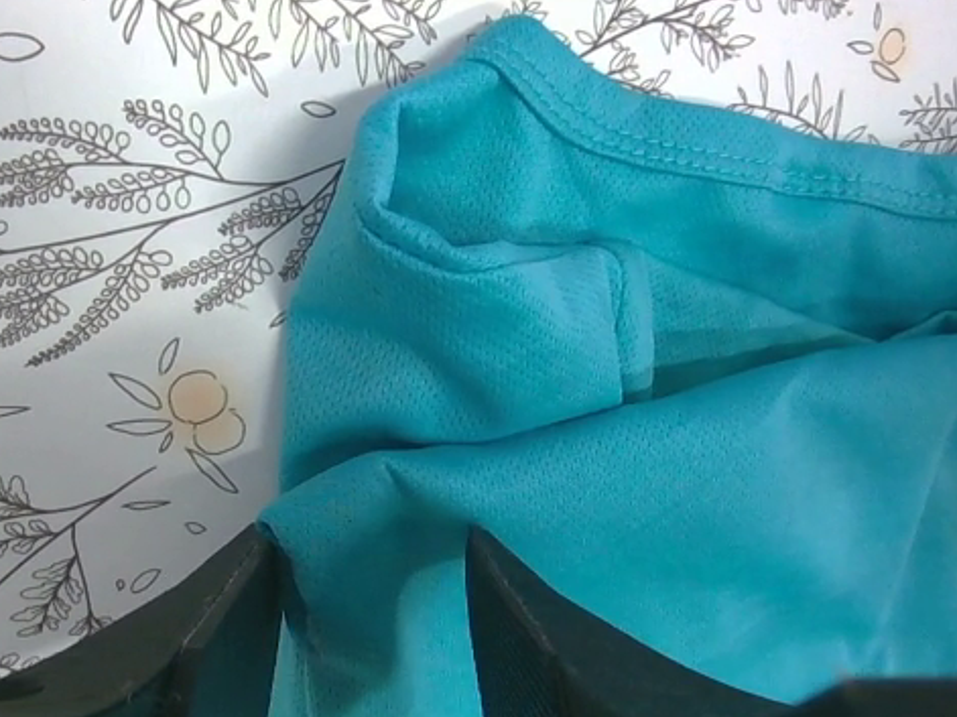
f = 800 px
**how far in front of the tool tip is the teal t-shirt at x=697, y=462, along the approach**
18 millimeters

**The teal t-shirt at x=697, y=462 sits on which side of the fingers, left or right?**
right

